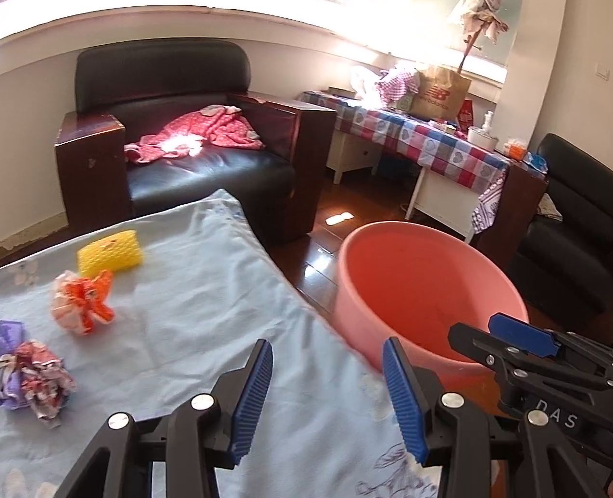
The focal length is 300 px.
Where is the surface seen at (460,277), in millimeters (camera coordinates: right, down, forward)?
(210, 36, 364)

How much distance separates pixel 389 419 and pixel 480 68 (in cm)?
212.9

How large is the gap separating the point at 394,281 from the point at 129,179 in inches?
30.02

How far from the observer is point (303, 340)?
244mm

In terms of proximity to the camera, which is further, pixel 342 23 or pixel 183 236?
pixel 342 23

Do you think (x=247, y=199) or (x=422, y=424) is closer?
(x=422, y=424)

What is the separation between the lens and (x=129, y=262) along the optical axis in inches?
11.12

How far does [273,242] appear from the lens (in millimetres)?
1129

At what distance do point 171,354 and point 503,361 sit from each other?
237 mm

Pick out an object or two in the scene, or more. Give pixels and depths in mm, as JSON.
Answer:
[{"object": "blue cloth", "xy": [177, 329], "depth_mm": 239}]

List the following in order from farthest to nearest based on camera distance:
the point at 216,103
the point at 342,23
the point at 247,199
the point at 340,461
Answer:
the point at 342,23 → the point at 216,103 → the point at 247,199 → the point at 340,461

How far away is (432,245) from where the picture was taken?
0.373 meters

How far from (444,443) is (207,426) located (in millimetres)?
63

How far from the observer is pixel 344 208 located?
1563 millimetres

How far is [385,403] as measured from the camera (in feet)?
0.626

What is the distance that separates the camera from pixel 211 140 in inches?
40.71

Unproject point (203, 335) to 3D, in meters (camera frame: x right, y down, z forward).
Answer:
(-0.091, 0.073, 0.239)

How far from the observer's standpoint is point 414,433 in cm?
6.7
